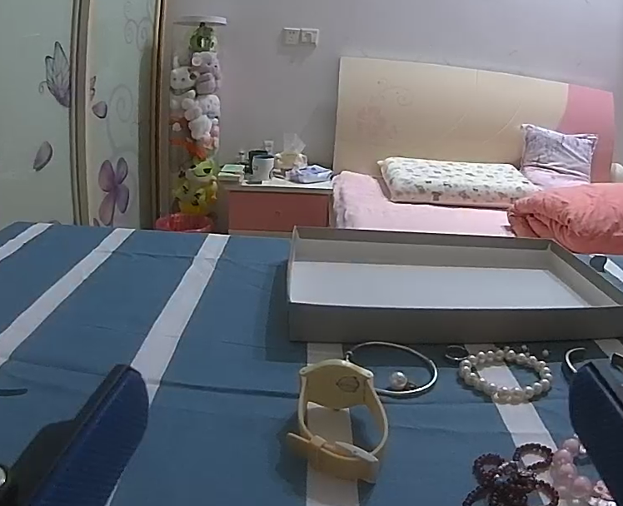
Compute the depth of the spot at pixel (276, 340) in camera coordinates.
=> 41.1 centimetres.
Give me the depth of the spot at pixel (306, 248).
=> 58.5 centimetres.
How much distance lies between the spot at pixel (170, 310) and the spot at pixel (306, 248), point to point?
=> 19.1 centimetres.
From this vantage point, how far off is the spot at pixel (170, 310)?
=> 44.9 centimetres.
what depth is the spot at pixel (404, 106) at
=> 231.8 centimetres.
